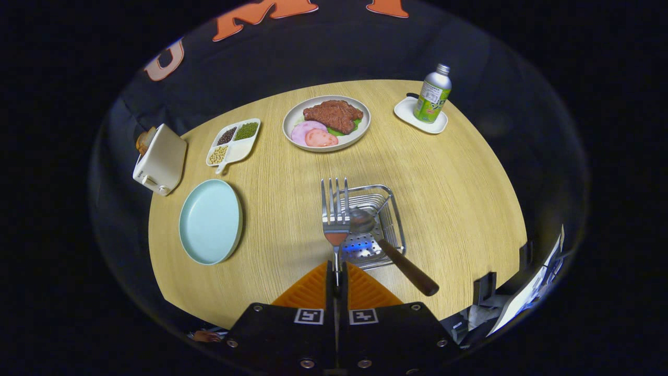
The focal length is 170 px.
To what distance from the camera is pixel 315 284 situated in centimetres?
10.3

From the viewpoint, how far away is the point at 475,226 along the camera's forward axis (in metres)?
0.254

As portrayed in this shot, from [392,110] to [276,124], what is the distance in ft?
1.020

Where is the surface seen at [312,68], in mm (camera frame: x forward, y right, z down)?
(428, -87, -498)

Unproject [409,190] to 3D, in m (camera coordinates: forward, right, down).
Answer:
(0.296, 0.133, -0.008)

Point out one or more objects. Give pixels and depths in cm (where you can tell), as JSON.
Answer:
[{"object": "small white saucer", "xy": [408, 112], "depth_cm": 37.6}, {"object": "fork", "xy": [335, 216]}, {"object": "cream toaster", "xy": [160, 159]}]

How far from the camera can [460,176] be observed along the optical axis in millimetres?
300

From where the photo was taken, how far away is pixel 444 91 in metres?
0.248

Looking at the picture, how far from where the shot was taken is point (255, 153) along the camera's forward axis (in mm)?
364

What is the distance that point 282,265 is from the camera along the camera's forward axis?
0.259 m

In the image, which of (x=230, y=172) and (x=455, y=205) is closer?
(x=455, y=205)

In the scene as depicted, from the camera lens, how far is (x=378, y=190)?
298mm

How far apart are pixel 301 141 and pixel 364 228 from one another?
23.9 centimetres

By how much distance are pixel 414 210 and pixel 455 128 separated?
0.311 meters

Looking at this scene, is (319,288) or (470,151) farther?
(470,151)

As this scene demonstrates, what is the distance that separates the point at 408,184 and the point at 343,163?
0.133 metres

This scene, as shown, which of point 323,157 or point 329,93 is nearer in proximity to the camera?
point 323,157

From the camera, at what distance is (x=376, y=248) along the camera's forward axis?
24.4 cm
